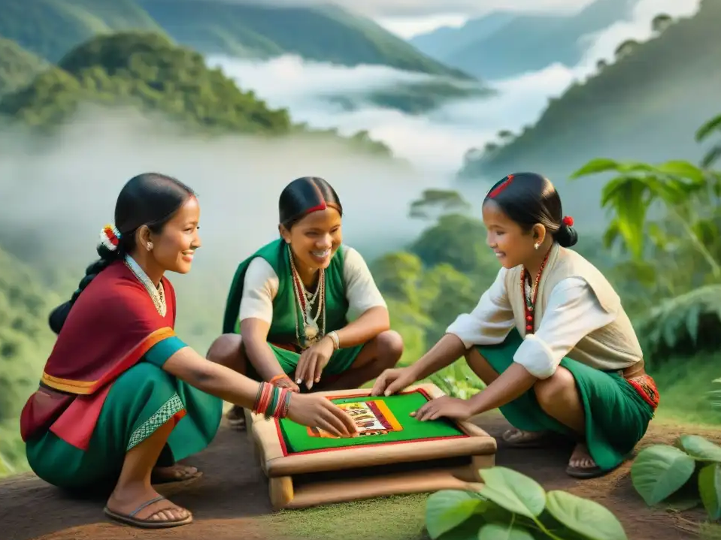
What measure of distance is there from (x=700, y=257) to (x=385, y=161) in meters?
3.12

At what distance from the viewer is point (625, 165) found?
17.1ft

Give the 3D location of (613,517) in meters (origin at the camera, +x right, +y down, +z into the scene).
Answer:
(0.70, 0.68, 2.05)

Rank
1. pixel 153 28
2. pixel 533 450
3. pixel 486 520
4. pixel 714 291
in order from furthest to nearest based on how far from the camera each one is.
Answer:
pixel 153 28 → pixel 714 291 → pixel 533 450 → pixel 486 520

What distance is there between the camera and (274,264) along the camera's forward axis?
10.7ft

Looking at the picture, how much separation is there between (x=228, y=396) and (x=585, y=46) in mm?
6878

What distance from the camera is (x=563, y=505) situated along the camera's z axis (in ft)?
6.89

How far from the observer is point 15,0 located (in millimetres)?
6946

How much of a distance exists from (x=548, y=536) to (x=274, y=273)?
1630mm

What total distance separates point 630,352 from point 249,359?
1566mm

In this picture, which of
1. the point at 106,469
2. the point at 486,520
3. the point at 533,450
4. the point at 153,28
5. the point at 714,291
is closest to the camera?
the point at 486,520

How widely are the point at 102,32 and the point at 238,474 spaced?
5.46 meters

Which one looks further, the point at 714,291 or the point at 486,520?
the point at 714,291

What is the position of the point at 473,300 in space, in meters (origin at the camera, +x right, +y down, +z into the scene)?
(1.10, 0.30, 7.27)

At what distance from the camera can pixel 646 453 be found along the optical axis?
8.28ft

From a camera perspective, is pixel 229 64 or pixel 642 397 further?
pixel 229 64

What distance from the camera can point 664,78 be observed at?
7.57 m

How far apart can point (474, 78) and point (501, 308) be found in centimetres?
572

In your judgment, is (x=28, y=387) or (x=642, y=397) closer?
(x=642, y=397)

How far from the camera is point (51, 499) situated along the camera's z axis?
271cm

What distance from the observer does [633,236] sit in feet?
17.4

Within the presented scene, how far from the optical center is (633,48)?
7762 millimetres

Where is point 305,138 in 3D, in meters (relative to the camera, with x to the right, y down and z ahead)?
(-0.54, -1.30, 7.32)
